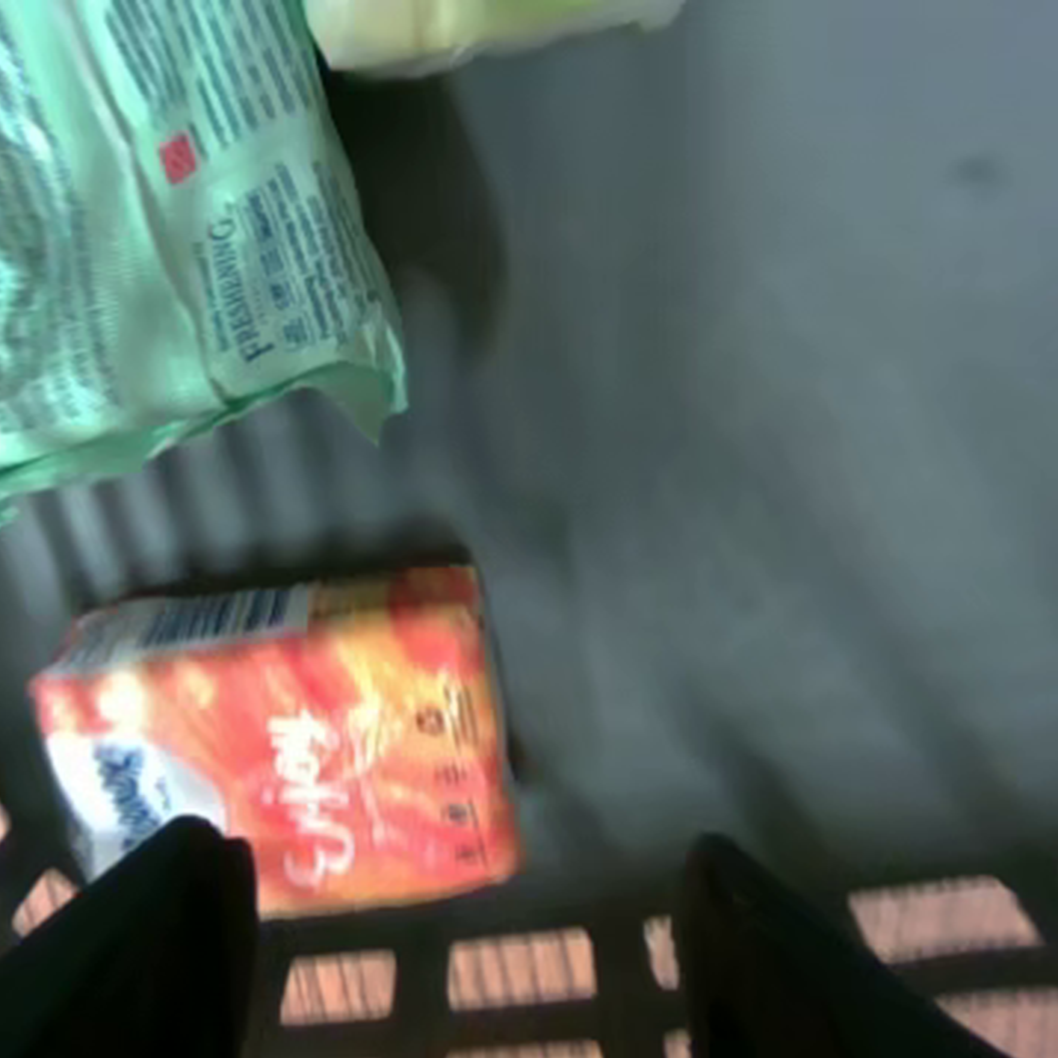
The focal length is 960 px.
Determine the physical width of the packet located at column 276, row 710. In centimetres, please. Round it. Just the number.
7

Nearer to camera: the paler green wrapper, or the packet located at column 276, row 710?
paler green wrapper

